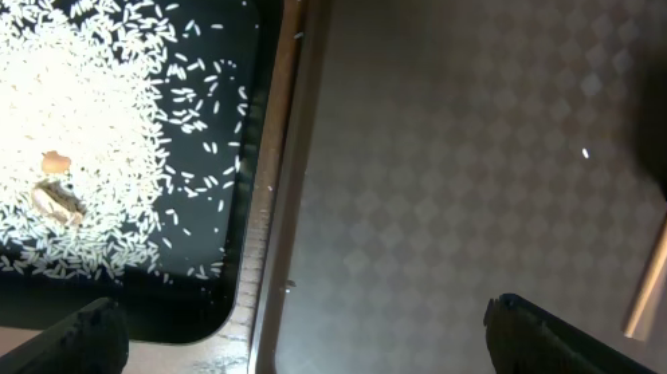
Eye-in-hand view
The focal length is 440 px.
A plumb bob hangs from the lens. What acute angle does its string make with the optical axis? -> Around 12°
